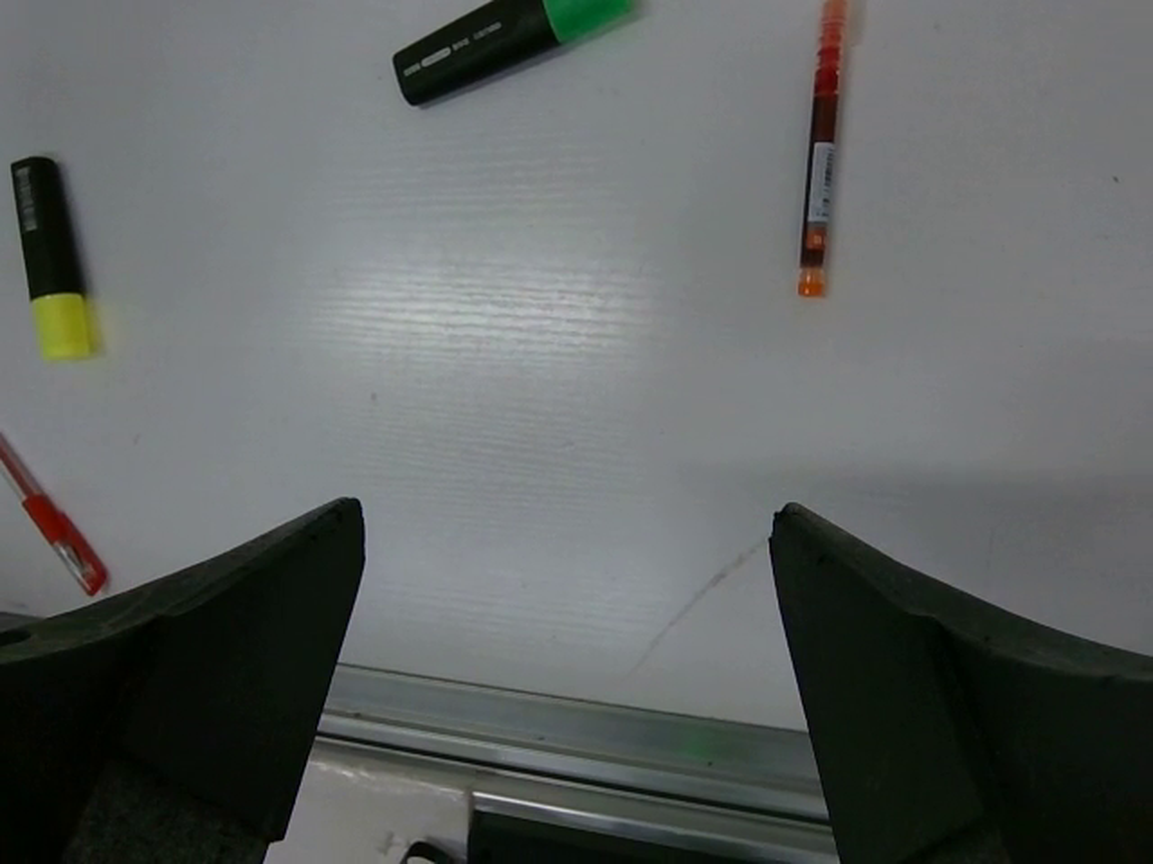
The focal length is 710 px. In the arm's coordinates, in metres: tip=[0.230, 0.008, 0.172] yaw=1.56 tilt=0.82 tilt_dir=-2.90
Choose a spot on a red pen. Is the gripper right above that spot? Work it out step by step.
Red pen: pixel (58, 530)
Going straight down, the gripper lands at: (678, 442)
Error right in the picture ≈ -0.345 m
Error up in the picture ≈ -0.060 m
Picture right, in the arm's axes = (cos(yaw), sin(yaw)) = (cos(1.56), sin(1.56)) = (0.011, 1.000)
Picture up, in the arm's axes = (-sin(yaw), cos(yaw)) = (-1.000, 0.011)
Move = error right × picture right + error up × picture up = -0.345 × (0.011, 1.000) + (-0.060) × (-1.000, 0.011) = (0.056, -0.346) m
New position = tip + move = (0.230, 0.008) + (0.056, -0.346) = (0.286, -0.338) m
Length of the move = √(0.056² + (-0.346)²) = 0.351 m
Lined up (within 0.02 m)? 0.351 ≥ 0.02, so no
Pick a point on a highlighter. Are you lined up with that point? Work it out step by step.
Highlighter: pixel (38, 184)
Going straight down, the gripper lands at: (678, 442)
Error right in the picture ≈ -0.329 m
Error up in the picture ≈ 0.125 m
Picture right, in the arm's axes = (cos(yaw), sin(yaw)) = (cos(1.56), sin(1.56)) = (0.011, 1.000)
Picture up, in the arm's axes = (-sin(yaw), cos(yaw)) = (-1.000, 0.011)
Move = error right × picture right + error up × picture up = -0.329 × (0.011, 1.000) + 0.125 × (-1.000, 0.011) = (-0.129, -0.328) m
New position = tip + move = (0.230, 0.008) + (-0.129, -0.328) = (0.101, -0.320) m
Length of the move = √((-0.129)² + (-0.328)²) = 0.352 m
Lined up (within 0.02 m)? 0.352 ≥ 0.02, so no
